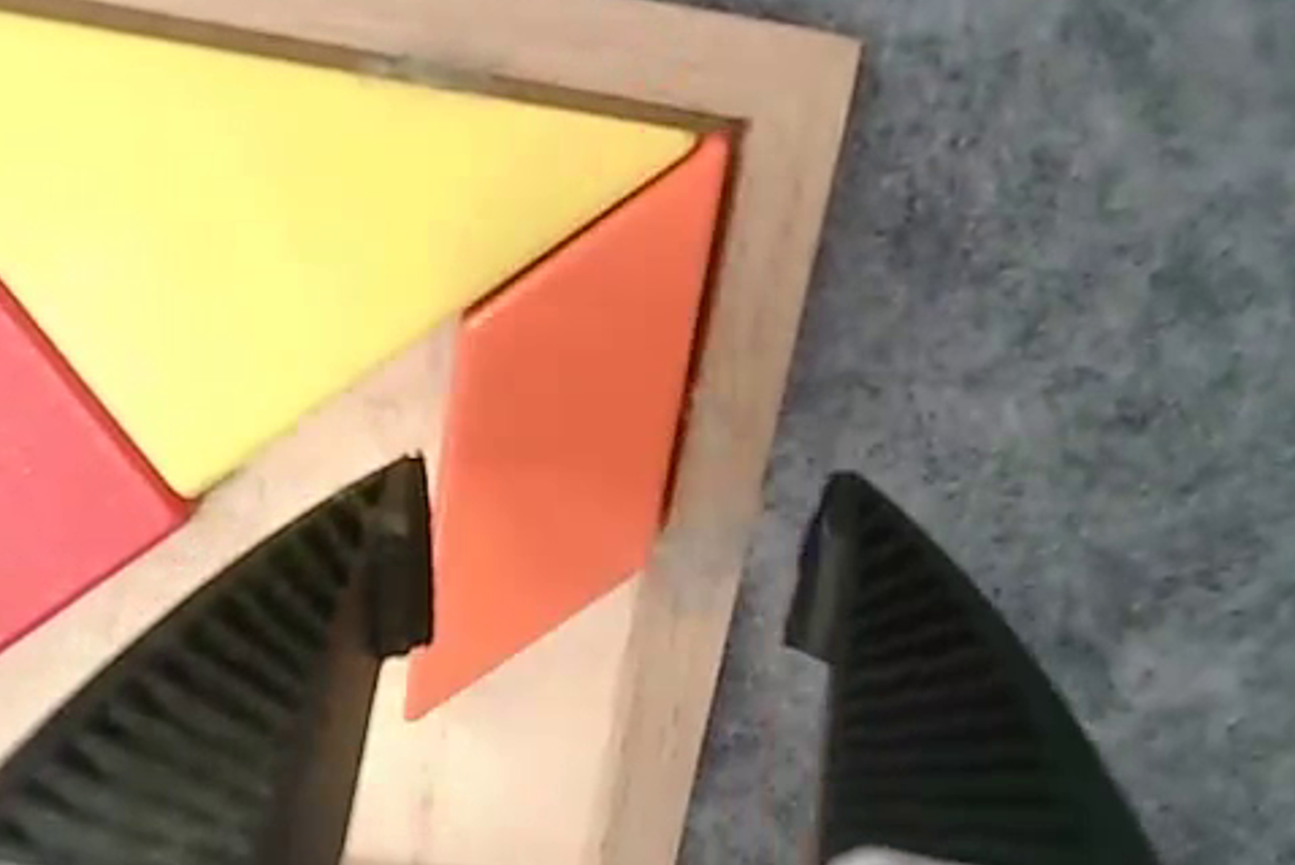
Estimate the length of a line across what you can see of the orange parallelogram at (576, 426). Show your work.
Physical span ≈ 2.6 cm
Edge pixels: (449, 403), (678, 446)
Span in pixels = sqrt((678 - 449)^2 + (446 - 403)^2) = 233 px
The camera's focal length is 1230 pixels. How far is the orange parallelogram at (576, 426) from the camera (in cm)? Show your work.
Depth = focal length * physical span / span in pixels = 1230 * 2.6 / 233 = 13.7 cm
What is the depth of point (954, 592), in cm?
10.6
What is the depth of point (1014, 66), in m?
0.14
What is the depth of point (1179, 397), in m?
0.15
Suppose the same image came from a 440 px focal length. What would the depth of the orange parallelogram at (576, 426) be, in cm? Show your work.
Depth = focal length * physical span / span in pixels = 440 * 2.6 / 233 = 4.9 cm
